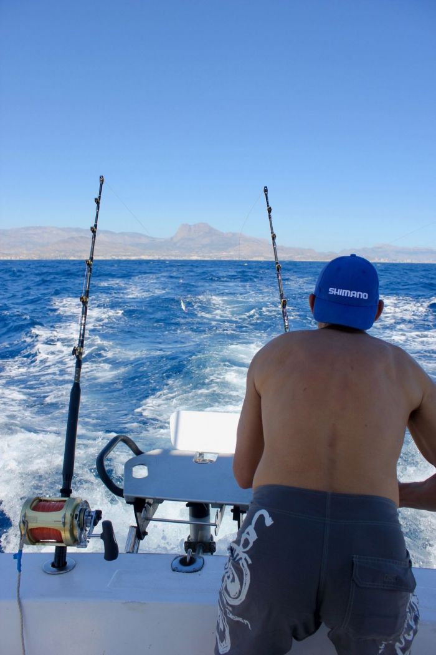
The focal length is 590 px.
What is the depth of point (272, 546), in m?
1.425
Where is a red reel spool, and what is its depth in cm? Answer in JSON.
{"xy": [47, 531], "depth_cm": 169.6}
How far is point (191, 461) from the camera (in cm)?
231.0
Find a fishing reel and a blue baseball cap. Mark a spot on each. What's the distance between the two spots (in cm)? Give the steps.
Fishing reel: at (64, 524), depth ≈ 168.6 cm
Blue baseball cap: at (347, 292), depth ≈ 161.1 cm
Difference across the image ≈ 103.4 cm
Depth difference = 168.6 − 161.1 = 7.5 cm
Straight-line distance = √(difference across the image² + depth difference²) = √(103.4² + 7.5²) = 103.7 cm
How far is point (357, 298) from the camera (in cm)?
160.7
